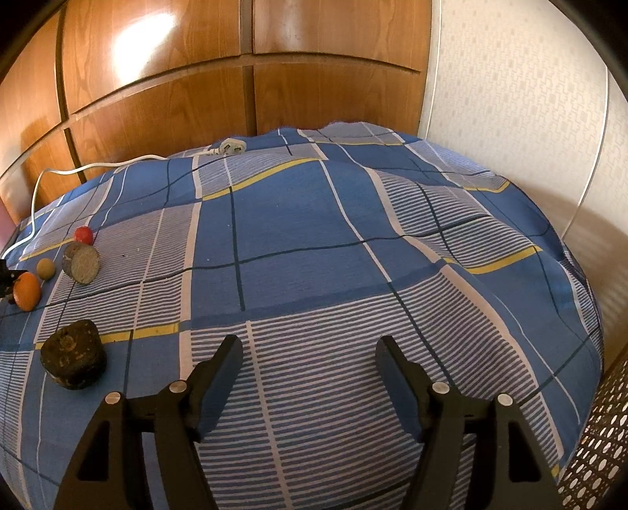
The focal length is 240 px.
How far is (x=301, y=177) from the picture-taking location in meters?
0.21

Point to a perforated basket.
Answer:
[597,451]

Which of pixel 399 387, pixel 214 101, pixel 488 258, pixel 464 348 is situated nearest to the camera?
pixel 399 387

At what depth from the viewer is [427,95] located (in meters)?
0.39

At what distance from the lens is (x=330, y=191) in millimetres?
207

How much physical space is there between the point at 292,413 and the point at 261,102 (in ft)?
1.50

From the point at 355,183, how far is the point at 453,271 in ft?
0.38

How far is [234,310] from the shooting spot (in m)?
0.13

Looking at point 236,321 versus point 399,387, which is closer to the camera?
point 399,387

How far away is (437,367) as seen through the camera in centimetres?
10.7

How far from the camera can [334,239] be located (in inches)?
7.08

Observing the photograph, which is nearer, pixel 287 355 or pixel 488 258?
pixel 287 355

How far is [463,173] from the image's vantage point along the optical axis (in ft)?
1.00

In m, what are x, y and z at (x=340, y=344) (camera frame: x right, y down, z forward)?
(0.016, 0.037, 0.120)

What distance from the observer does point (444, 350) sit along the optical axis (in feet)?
0.37

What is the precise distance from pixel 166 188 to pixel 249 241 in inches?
6.24

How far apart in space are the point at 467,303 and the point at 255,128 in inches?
17.21

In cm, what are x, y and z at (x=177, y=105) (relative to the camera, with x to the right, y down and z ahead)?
(-23.1, -29.4, 29.9)
